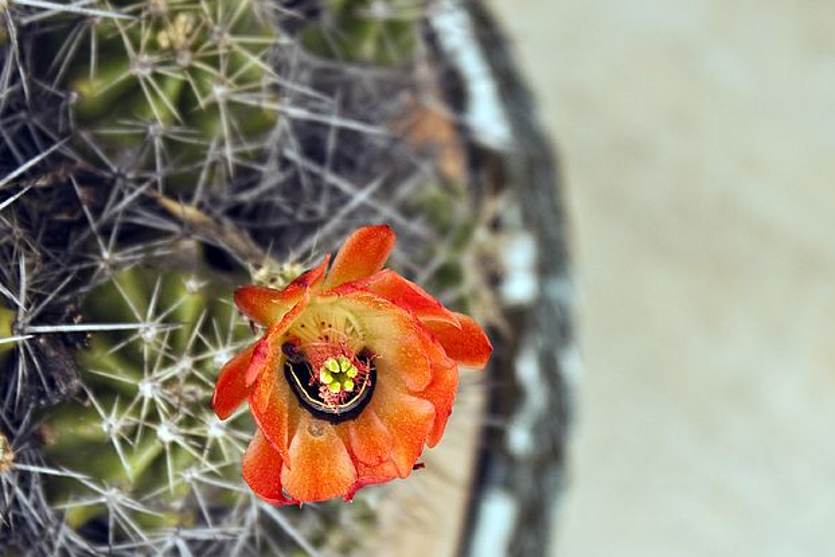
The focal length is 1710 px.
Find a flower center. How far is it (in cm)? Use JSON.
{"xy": [330, 378], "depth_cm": 31.7}
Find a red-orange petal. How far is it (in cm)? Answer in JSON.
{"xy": [274, 402], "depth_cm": 31.3}
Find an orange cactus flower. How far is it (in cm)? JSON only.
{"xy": [346, 374], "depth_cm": 31.8}
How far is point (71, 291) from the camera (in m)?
0.333
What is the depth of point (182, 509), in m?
0.343
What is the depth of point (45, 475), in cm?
33.6
